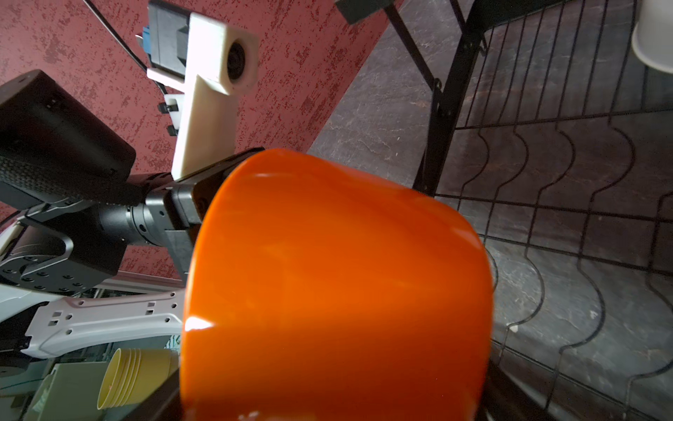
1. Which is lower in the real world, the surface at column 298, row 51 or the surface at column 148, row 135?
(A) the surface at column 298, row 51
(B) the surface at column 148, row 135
(A) the surface at column 298, row 51
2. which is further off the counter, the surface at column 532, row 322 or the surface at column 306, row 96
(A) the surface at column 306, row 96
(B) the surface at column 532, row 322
(A) the surface at column 306, row 96
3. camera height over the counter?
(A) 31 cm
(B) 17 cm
(A) 31 cm
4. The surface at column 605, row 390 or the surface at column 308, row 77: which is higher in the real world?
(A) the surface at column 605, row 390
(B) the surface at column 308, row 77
(B) the surface at column 308, row 77
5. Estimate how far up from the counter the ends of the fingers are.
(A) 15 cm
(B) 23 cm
(B) 23 cm
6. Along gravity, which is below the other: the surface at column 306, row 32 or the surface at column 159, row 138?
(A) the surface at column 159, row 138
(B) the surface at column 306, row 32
(B) the surface at column 306, row 32
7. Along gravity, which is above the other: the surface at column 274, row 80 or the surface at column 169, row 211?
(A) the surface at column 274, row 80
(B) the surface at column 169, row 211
(B) the surface at column 169, row 211
